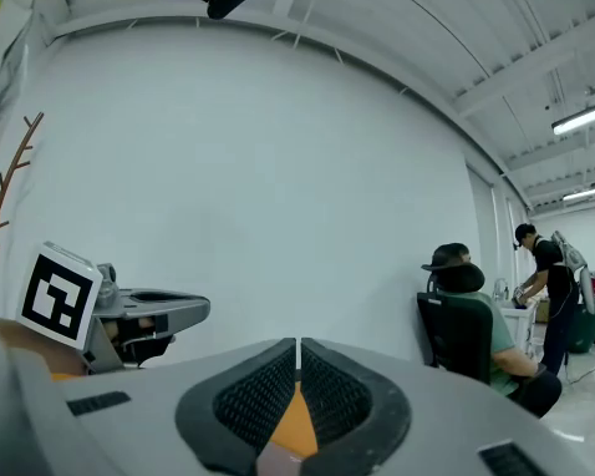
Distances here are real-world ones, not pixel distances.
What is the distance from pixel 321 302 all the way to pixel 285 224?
388mm

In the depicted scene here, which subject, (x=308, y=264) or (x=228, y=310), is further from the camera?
(x=308, y=264)

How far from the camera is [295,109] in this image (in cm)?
97.1

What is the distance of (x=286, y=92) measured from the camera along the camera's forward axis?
974 mm

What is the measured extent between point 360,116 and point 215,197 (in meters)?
1.088

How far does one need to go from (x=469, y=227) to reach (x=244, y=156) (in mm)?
1972

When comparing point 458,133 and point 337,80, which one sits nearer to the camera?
point 337,80

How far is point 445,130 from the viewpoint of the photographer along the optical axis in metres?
1.575

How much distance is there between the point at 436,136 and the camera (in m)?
1.466

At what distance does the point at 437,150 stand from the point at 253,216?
1753 millimetres

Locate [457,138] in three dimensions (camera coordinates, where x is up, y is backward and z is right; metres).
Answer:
(1.155, -1.656, 1.844)

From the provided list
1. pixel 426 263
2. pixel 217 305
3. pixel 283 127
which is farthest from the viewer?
pixel 426 263

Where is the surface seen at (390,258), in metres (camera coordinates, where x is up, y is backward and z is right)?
(-0.115, -1.002, 0.525)

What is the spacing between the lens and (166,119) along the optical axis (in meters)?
0.726

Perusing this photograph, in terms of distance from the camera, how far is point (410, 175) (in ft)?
3.920

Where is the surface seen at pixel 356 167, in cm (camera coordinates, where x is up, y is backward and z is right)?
(40.8, -103.2, 34.1)

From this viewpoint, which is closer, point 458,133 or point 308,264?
point 308,264

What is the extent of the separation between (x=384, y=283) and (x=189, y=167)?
111.9 cm

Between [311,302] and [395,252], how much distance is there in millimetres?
581

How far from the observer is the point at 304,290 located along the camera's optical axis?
2.667 ft

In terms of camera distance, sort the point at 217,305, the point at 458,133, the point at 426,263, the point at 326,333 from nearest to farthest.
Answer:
1. the point at 217,305
2. the point at 326,333
3. the point at 426,263
4. the point at 458,133

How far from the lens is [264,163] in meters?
0.853

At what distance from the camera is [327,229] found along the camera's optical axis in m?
0.902
